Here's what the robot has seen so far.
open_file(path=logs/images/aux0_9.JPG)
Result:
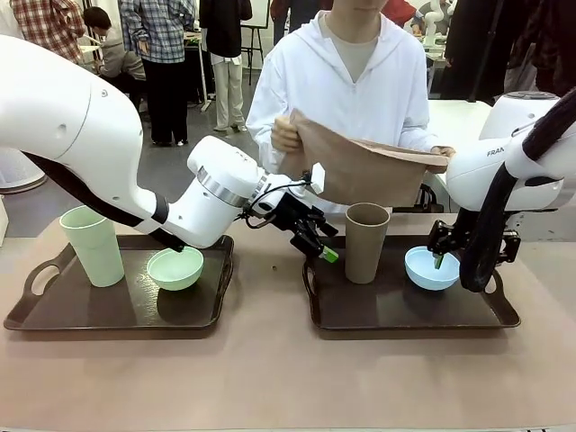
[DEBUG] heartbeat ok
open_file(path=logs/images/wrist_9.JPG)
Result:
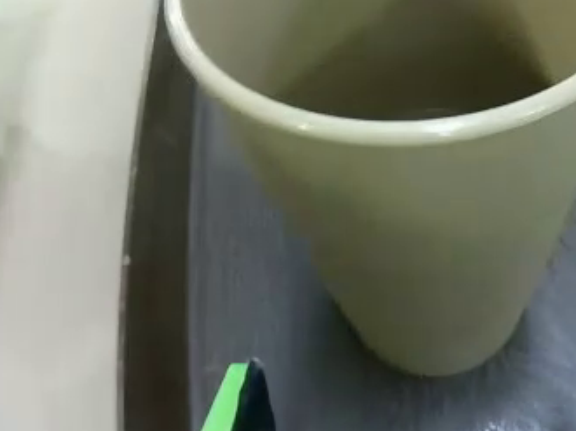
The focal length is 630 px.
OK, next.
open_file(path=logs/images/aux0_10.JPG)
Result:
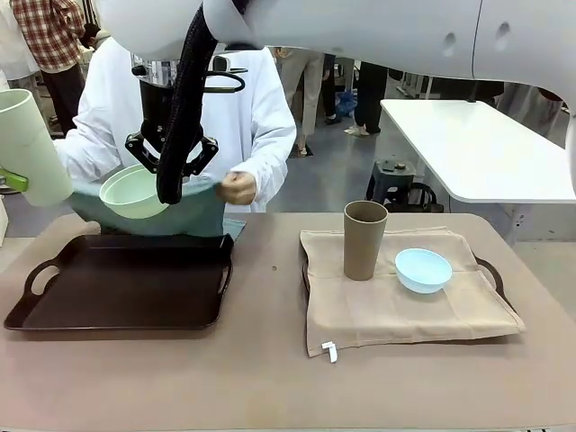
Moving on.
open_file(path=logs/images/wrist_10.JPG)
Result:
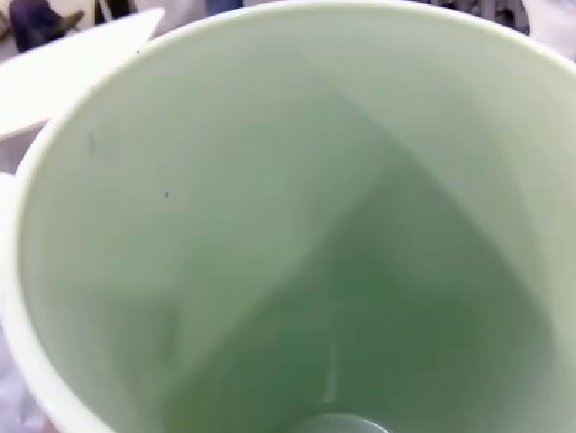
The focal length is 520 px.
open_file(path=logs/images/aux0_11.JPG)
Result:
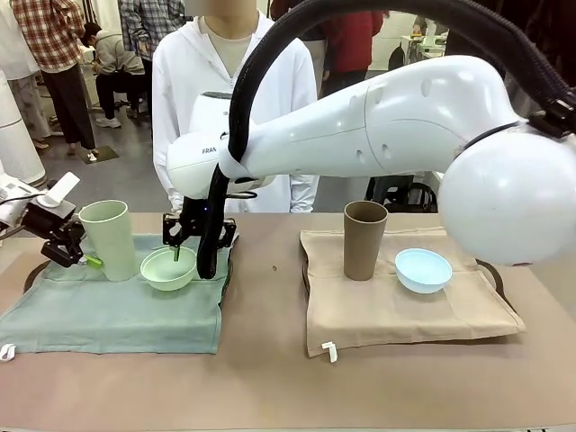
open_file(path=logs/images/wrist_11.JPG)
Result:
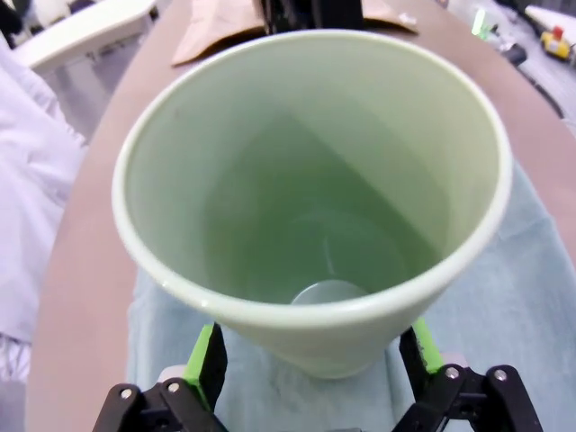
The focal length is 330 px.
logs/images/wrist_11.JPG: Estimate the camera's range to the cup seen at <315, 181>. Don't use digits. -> thirteen centimetres
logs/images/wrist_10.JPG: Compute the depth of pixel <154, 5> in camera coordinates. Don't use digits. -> three hundred eighty-eight centimetres
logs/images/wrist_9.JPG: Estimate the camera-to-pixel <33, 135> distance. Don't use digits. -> thirty-three centimetres
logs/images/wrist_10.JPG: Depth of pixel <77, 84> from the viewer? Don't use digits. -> one hundred twenty-three centimetres
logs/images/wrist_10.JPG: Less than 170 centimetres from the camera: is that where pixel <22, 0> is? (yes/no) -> no
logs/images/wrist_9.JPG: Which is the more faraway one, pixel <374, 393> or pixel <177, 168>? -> pixel <177, 168>
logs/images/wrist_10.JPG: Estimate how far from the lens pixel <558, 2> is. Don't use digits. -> seventy-five centimetres
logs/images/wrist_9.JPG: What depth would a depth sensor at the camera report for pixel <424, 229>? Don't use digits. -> eleven centimetres
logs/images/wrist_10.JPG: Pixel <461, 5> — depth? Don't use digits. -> two hundred forty-six centimetres
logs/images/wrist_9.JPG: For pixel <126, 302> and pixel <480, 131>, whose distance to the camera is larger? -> pixel <126, 302>
